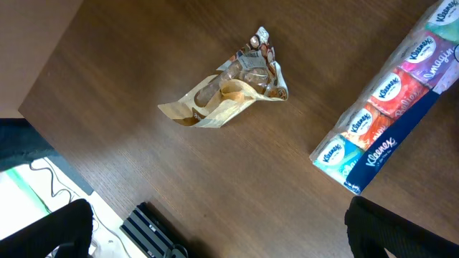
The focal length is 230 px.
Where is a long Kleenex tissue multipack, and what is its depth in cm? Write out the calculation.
Position in the image: (418, 74)
Edges: (377, 75), (425, 114)
Size in pixels = √((425 − 377)² + (114 − 75)²) = 62 px
Real size ≈ 7.5 cm
Distance from the camera = focal length × real size ÷ size in pixels = 230 × 7.5 ÷ 62 = 27.8 cm
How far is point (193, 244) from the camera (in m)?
0.423
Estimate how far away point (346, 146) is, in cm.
30.7
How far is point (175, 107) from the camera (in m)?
0.403
